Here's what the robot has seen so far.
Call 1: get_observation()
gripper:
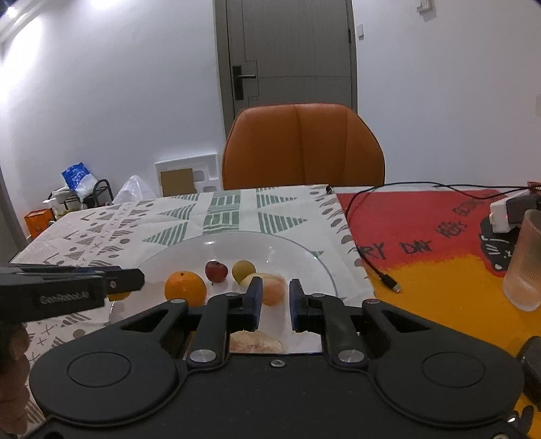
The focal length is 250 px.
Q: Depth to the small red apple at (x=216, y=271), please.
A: 262 mm
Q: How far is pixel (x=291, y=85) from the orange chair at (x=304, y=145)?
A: 976 mm
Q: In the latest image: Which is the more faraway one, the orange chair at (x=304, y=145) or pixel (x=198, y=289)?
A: The orange chair at (x=304, y=145)
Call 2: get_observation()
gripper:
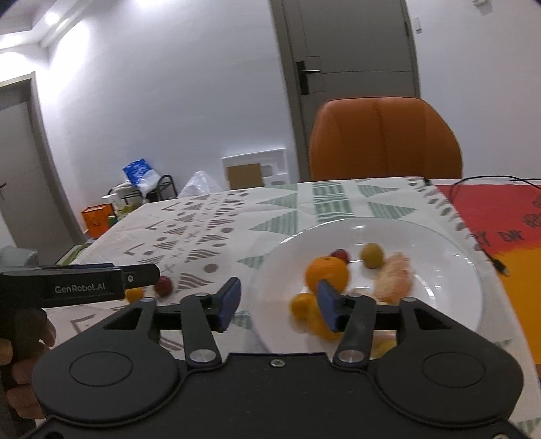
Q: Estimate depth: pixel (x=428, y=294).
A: 206 mm
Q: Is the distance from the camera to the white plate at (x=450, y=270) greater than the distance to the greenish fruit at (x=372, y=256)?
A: No
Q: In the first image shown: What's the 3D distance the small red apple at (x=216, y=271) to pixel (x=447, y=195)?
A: 493 mm
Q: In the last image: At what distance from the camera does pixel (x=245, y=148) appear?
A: 1738 mm
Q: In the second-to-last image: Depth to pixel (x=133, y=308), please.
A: 210 mm
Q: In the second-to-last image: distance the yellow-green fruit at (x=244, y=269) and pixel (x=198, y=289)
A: 56 mm
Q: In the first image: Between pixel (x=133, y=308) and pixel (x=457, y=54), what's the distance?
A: 1045 mm
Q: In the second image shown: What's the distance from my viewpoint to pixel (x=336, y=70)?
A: 1380 mm
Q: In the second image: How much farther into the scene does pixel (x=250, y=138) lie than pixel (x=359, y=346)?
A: 1635 mm
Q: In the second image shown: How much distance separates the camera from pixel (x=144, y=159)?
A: 1874 mm
